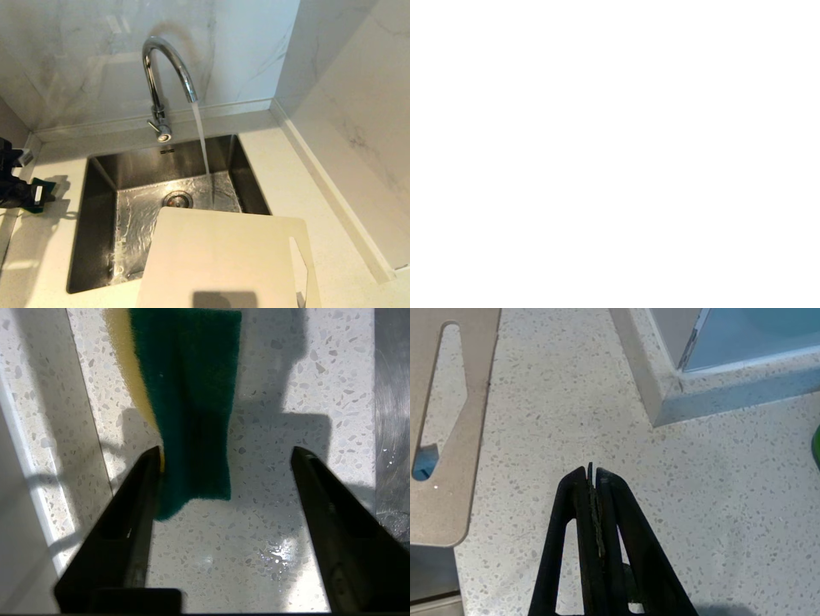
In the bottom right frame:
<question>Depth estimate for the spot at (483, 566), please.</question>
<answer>About 28.2 cm.</answer>
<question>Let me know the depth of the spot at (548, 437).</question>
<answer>About 32.2 cm.</answer>
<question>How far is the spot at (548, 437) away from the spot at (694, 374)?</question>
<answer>About 11.1 cm.</answer>
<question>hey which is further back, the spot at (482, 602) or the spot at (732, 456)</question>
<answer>The spot at (732, 456).</answer>
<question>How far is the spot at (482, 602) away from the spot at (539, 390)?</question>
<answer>About 16.6 cm.</answer>
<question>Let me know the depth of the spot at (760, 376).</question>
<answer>About 31.4 cm.</answer>
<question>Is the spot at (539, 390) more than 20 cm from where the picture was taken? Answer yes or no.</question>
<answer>Yes.</answer>
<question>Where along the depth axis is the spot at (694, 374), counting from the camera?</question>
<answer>About 29.9 cm.</answer>
